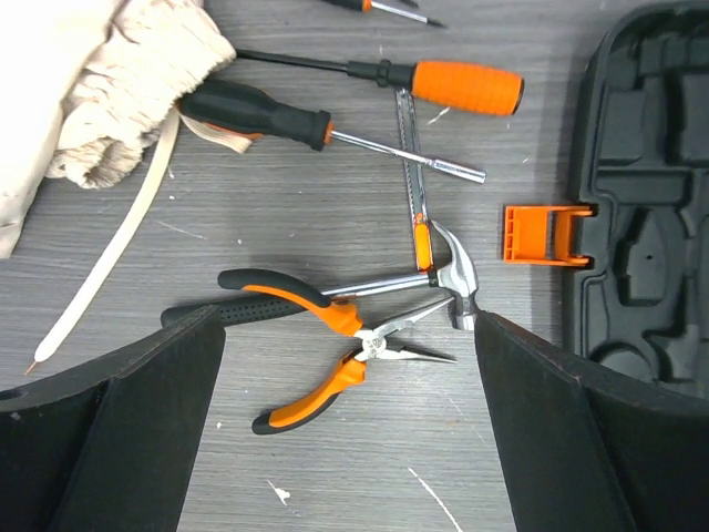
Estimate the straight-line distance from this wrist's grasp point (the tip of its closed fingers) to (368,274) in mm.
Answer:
145

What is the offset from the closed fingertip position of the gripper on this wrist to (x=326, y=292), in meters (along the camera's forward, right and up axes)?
(0.136, -0.017, 0.001)

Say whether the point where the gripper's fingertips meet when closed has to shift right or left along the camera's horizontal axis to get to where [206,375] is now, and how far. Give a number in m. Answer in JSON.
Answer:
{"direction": "left", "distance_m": 0.043}

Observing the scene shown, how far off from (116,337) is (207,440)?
3.95 inches

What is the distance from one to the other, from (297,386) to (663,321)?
0.243 meters

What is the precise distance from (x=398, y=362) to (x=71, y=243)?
0.246 metres

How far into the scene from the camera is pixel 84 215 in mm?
303

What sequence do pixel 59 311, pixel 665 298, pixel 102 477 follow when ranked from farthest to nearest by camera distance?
pixel 59 311 → pixel 665 298 → pixel 102 477

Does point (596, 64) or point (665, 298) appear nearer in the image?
point (596, 64)

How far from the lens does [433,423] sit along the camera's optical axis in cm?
30.4

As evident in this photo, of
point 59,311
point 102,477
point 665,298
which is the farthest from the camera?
point 59,311

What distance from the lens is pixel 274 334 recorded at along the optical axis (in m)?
0.304

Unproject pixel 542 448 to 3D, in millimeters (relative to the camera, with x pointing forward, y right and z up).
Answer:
(97, 42, -40)

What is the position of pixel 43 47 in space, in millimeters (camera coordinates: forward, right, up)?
(234, -170, 120)

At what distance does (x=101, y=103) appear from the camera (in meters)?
0.251

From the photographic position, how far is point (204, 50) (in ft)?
0.827

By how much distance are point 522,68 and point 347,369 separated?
0.221 m

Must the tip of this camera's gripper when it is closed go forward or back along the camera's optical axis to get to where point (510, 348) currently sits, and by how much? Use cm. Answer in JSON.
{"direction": "back", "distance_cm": 3.3}

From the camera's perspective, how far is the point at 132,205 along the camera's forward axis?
0.299m

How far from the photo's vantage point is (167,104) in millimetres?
249

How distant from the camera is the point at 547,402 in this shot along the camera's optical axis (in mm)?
94

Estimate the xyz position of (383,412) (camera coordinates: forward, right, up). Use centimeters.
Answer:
(30.6, 2.0, -10.2)

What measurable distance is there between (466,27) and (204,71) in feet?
0.535

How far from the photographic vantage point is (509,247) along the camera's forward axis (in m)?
0.282
